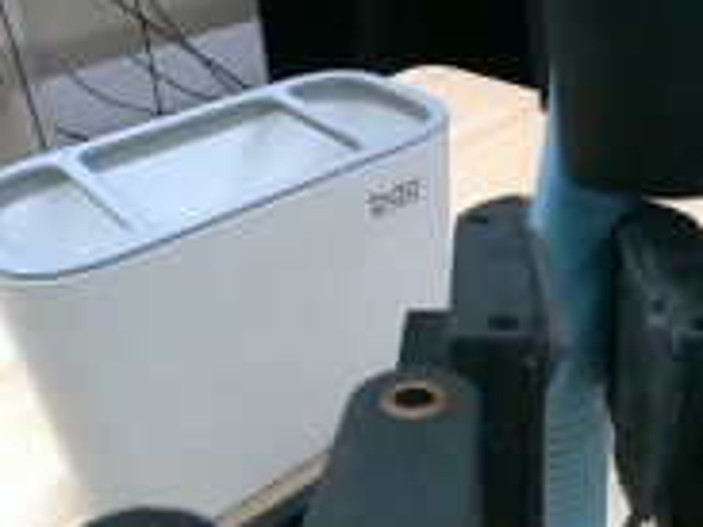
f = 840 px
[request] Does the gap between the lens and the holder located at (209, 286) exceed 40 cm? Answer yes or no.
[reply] no
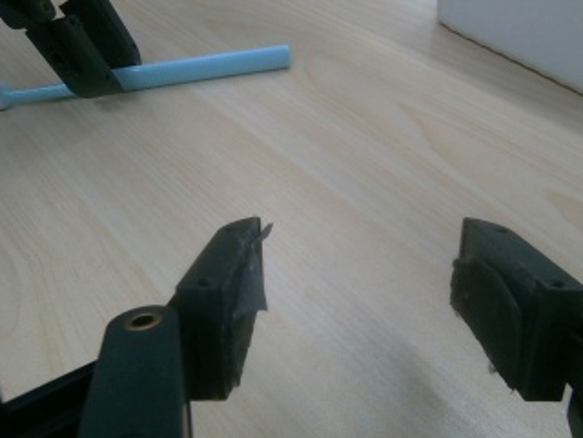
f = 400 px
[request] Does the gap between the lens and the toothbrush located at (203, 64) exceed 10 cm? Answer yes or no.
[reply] yes
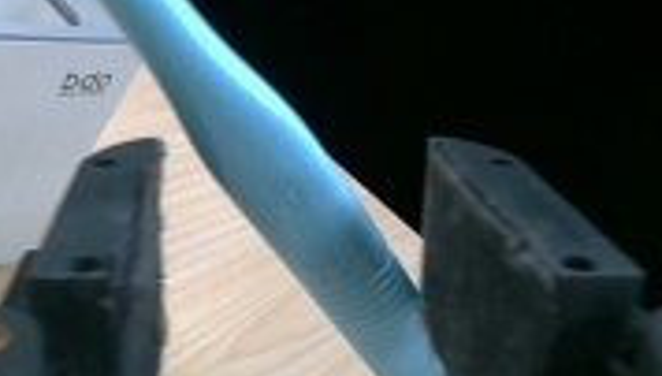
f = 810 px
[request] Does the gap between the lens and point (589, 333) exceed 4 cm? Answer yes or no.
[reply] yes
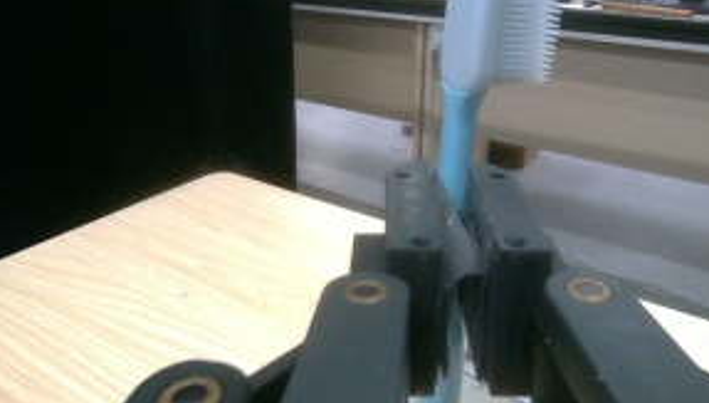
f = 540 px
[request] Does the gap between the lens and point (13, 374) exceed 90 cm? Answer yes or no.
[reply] no
